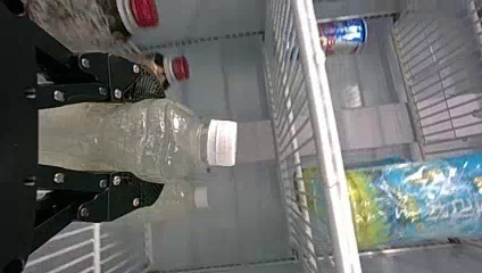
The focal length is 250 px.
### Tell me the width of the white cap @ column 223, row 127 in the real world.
18 millimeters.

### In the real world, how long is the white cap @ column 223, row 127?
28 millimeters.

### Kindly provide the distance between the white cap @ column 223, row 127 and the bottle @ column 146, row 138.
45 millimeters.

